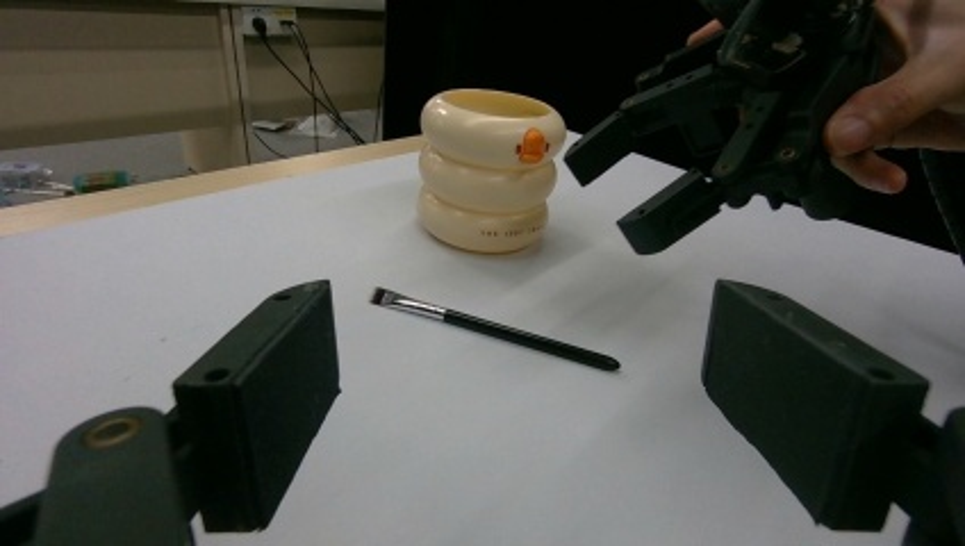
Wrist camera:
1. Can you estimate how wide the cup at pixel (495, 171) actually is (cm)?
About 9.6 centimetres across.
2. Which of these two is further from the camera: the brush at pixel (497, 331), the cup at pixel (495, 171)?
The cup is more distant.
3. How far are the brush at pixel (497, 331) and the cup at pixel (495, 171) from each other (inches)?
Estimated: 4.4 inches.
